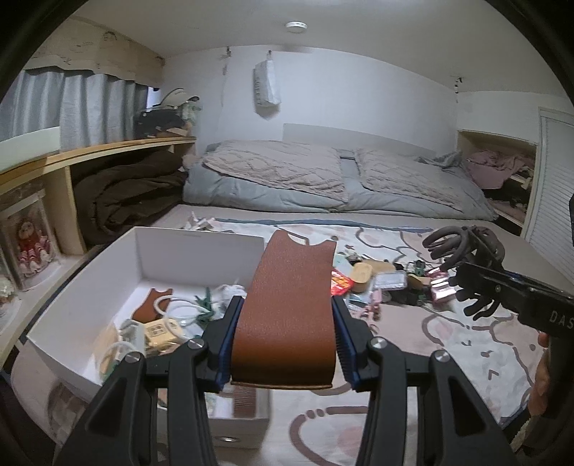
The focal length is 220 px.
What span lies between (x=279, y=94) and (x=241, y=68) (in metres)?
0.317

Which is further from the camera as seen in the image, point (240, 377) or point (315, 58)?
point (315, 58)

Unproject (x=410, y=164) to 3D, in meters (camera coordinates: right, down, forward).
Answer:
(0.756, -0.494, 1.108)

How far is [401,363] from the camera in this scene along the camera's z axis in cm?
6.3

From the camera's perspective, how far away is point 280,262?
131 millimetres

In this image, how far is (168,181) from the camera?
2.457 feet

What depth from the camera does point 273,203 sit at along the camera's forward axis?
37.18 inches

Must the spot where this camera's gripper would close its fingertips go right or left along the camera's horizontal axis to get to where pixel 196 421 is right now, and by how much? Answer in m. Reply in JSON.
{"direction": "left", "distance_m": 0.024}

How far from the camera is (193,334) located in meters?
0.290

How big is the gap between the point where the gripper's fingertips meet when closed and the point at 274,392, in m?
0.184

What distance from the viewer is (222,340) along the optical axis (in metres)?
0.082

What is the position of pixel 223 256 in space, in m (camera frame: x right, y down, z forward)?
(-0.111, 0.018, 0.391)

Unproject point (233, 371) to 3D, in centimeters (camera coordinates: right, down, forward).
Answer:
(-2.2, 5.3, 8.1)

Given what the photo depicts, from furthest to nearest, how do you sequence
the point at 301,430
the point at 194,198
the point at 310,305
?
the point at 194,198, the point at 301,430, the point at 310,305

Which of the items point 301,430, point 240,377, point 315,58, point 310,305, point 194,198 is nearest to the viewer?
point 240,377

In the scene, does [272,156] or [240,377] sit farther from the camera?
[272,156]

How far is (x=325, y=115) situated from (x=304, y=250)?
135.6 cm

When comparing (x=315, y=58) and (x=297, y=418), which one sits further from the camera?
(x=315, y=58)

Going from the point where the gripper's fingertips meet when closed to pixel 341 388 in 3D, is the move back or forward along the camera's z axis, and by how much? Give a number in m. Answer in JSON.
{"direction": "forward", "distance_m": 0.113}

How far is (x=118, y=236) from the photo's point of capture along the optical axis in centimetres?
47.9

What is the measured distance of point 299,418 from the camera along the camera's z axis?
20.1 centimetres

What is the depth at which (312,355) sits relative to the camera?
8.2cm

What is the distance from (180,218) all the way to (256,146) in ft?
1.867

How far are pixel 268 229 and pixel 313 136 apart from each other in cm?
88.4

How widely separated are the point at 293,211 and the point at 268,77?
0.830 meters

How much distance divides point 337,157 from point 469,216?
2.984ft

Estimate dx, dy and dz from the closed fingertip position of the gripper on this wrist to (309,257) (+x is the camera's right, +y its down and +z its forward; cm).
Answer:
(1.5, -2.8, 0.6)
